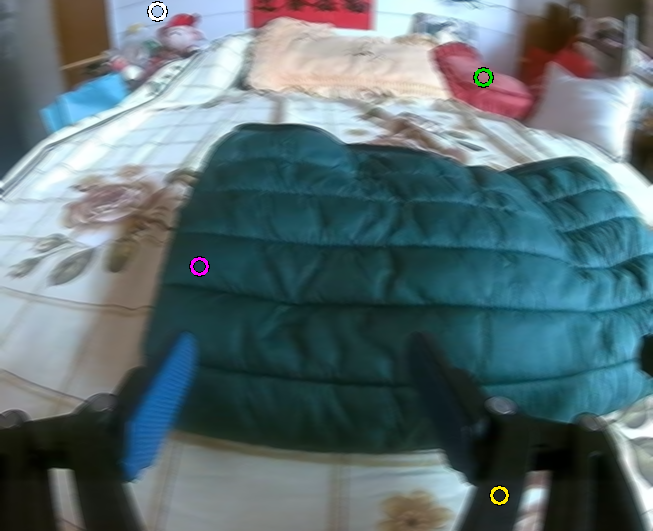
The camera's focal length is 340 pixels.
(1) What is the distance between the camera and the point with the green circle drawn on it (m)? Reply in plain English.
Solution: The image puts the point with the green circle drawn on it at a depth of 0.945m.
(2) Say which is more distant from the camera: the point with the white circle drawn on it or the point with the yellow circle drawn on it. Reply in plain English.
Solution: Of the point with the white circle drawn on it and the point with the yellow circle drawn on it, the camera is farther from the point with the white circle drawn on it.
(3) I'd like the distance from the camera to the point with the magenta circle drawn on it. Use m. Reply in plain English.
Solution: As far as I can tell, the point with the magenta circle drawn on it is 0.202m from the camera.
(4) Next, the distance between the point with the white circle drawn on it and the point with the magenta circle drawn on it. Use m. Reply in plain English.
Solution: The point with the white circle drawn on it and the point with the magenta circle drawn on it sit about 1.442m from each other.
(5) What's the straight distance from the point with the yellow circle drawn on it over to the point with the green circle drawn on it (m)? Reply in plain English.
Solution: The real-world distance between the point with the yellow circle drawn on it and the point with the green circle drawn on it is approximately 1.223m.
